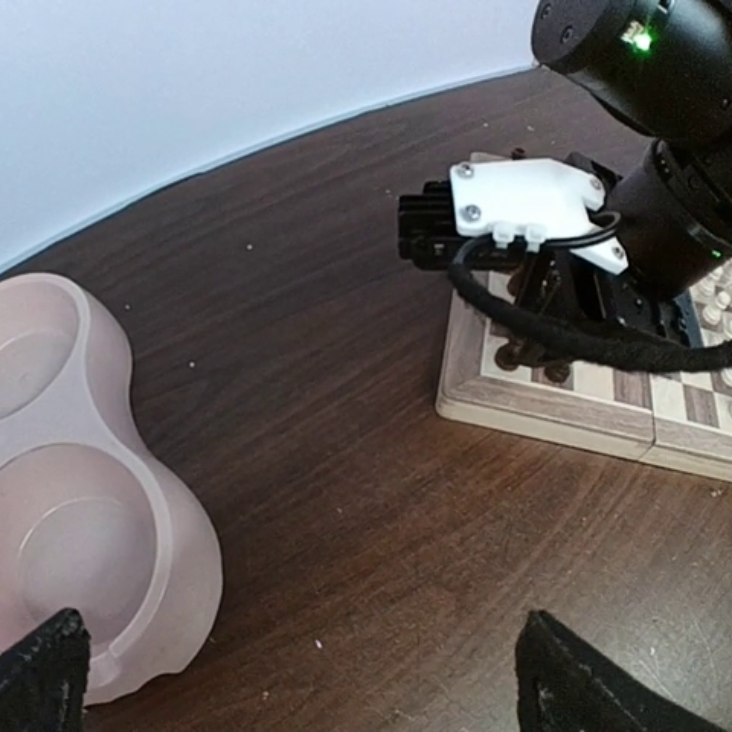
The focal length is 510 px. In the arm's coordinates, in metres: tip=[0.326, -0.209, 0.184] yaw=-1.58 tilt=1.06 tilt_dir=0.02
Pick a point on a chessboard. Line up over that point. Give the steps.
Chessboard: at (690, 423)
Spot straight below the gripper: (322, 682)
Gap right in the picture: about 0.248 m
Gap up in the picture: about 0.126 m
Picture right, in the arm's axes = (cos(yaw), sin(yaw)) = (cos(-1.58), sin(-1.58)) = (-0.009, -1.000)
Picture up, in the arm's axes = (-sin(yaw), cos(yaw)) = (1.000, -0.009)
Move = gap right * picture right + gap up * picture up = 0.248 * (-0.009, -1.000) + 0.126 * (1.000, -0.009) = (0.124, -0.249) m
Goal = tip + move = (0.326, -0.209) + (0.124, -0.249) = (0.450, -0.458) m
Distance to move = sqrt(0.124^2 + (-0.249)^2) = 0.278 m
Lined up before moving (within 0.02 m)? 0.278 >= 0.02, so no
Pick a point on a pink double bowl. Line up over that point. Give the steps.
Pink double bowl: at (43, 496)
Spot straight below the gripper: (322, 682)
Gap right in the picture: about -0.166 m
Gap up in the picture: about 0.094 m
Picture right, in the arm's axes = (cos(yaw), sin(yaw)) = (cos(-1.58), sin(-1.58)) = (-0.009, -1.000)
Picture up, in the arm's axes = (-sin(yaw), cos(yaw)) = (1.000, -0.009)
Move = gap right * picture right + gap up * picture up = -0.166 * (-0.009, -1.000) + 0.094 * (1.000, -0.009) = (0.095, 0.165) m
Goal = tip + move = (0.326, -0.209) + (0.095, 0.165) = (0.421, -0.044) m
Distance to move = sqrt(0.095^2 + 0.165^2) = 0.190 m
Lined up before moving (within 0.02 m)? 0.190 >= 0.02, so no
